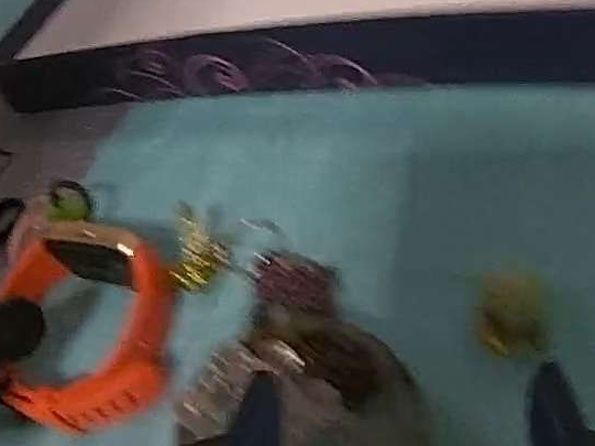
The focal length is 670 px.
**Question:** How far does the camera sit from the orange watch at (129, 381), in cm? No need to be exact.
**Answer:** Relative to the camera, the orange watch at (129, 381) sits at a depth of 16 cm.

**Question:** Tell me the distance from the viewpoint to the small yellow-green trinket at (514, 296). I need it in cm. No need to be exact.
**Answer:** In this image, the depth of the small yellow-green trinket at (514, 296) is roughly 15 cm.

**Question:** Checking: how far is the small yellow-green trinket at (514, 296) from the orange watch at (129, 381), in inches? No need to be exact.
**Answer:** The distance separating the small yellow-green trinket at (514, 296) and the orange watch at (129, 381) is roughly 4 in.

